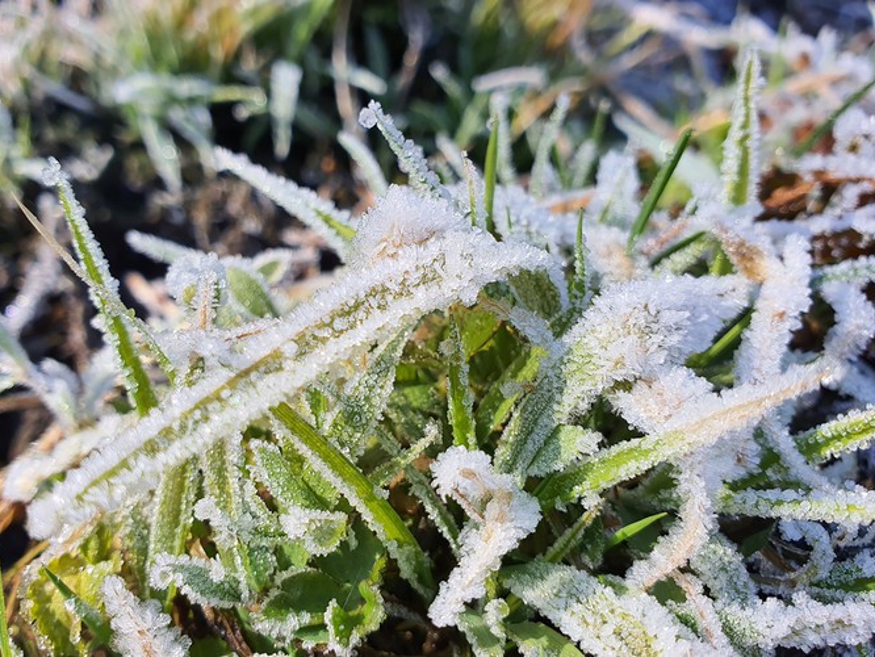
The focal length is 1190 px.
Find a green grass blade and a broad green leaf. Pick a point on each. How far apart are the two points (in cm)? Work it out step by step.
Green grass blade: at (101, 292), depth ≈ 17.3 cm
Broad green leaf: at (360, 497), depth ≈ 17.0 cm
Difference across the image ≈ 4.8 cm
Depth difference = 17.3 − 17.0 = 0.3 cm
Distance = √(difference across the image² + depth difference²) = √(4.8² + 0.3²) = 4.8 cm
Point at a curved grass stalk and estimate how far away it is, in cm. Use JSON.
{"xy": [281, 368], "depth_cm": 16.3}
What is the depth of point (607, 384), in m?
0.17
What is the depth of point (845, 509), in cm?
16.7
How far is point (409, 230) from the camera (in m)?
0.17
